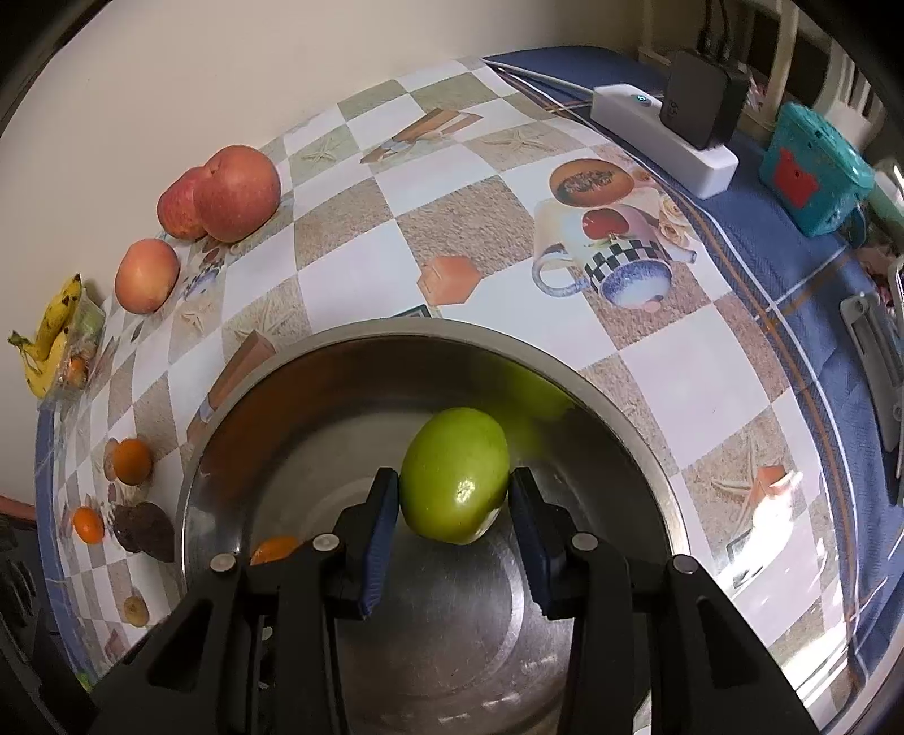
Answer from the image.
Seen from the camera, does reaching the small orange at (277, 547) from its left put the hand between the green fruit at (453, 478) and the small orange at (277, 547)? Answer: no
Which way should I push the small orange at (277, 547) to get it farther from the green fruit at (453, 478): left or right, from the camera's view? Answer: left
